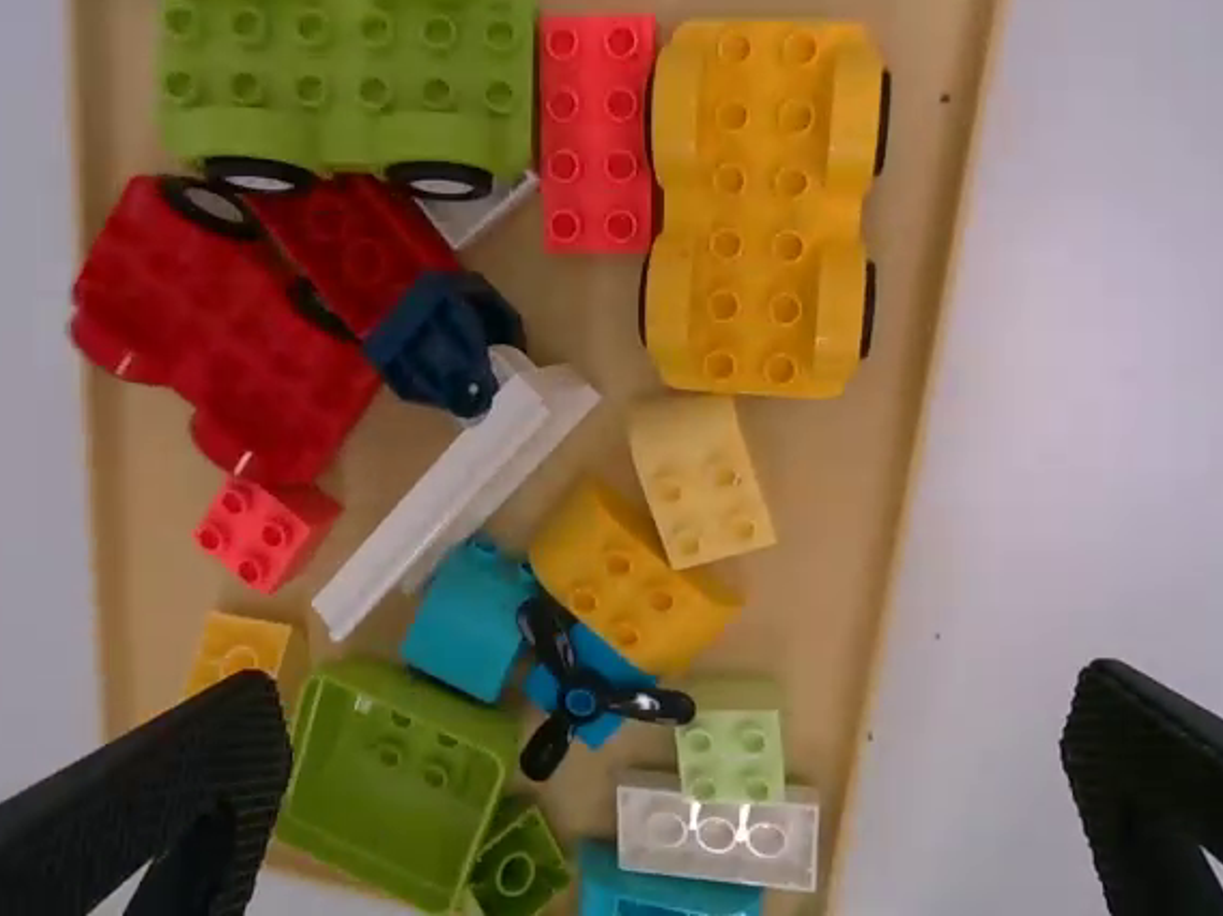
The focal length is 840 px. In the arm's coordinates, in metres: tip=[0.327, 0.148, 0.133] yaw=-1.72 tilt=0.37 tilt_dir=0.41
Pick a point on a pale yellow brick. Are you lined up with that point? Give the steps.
Pale yellow brick: pixel (699, 482)
Spot straight below the gripper: (785, 444)
Error right in the picture ≈ -0.022 m
Error up in the picture ≈ -0.007 m
Picture right, in the arm's axes = (cos(yaw), sin(yaw)) = (cos(-1.72), sin(-1.72)) = (-0.149, -0.989)
Picture up, in the arm's axes = (-sin(yaw), cos(yaw)) = (0.989, -0.149)
Move = error right × picture right + error up × picture up = -0.022 × (-0.149, -0.989) + (-0.007) × (0.989, -0.149) = (-0.004, 0.023) m
Goal = tip + move = (0.327, 0.148) + (-0.004, 0.023) = (0.323, 0.171) m
Distance to move = √((-0.004)² + 0.023²) = 0.023 m
Lined up (within 0.02 m)? 0.023 ≥ 0.02, so no
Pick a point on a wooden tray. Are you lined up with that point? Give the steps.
Wooden tray: pixel (850, 508)
Spot straight below the gripper: (785, 444)
Error right in the picture ≈ 0.019 m
Error up in the picture ≈ -0.019 m
Picture right, in the arm's axes = (cos(yaw), sin(yaw)) = (cos(-1.72), sin(-1.72)) = (-0.149, -0.989)
Picture up, in the arm's axes = (-sin(yaw), cos(yaw)) = (0.989, -0.149)
Move = error right × picture right + error up × picture up = 0.019 × (-0.149, -0.989) + (-0.019) × (0.989, -0.149) = (-0.022, -0.016) m
Goal = tip + move = (0.327, 0.148) + (-0.022, -0.016) = (0.305, 0.132) m
Distance to move = √((-0.022)² + (-0.016)²) = 0.027 m
Lined up (within 0.02 m)? 0.027 ≥ 0.02, so no
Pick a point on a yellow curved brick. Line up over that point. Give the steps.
Yellow curved brick: pixel (626, 583)
Spot straight below the gripper: (785, 444)
Error right in the picture ≈ -0.044 m
Error up in the picture ≈ -0.039 m
Picture right, in the arm's axes = (cos(yaw), sin(yaw)) = (cos(-1.72), sin(-1.72)) = (-0.149, -0.989)
Picture up, in the arm's axes = (-sin(yaw), cos(yaw)) = (0.989, -0.149)
Move = error right × picture right + error up × picture up = -0.044 × (-0.149, -0.989) + (-0.039) × (0.989, -0.149) = (-0.032, 0.049) m
Goal = tip + move = (0.327, 0.148) + (-0.032, 0.049) = (0.295, 0.197) m
Distance to move = √((-0.032)² + 0.049²) = 0.059 m
Already lined up (within 0.02 m)? 0.059 ≥ 0.02, so no
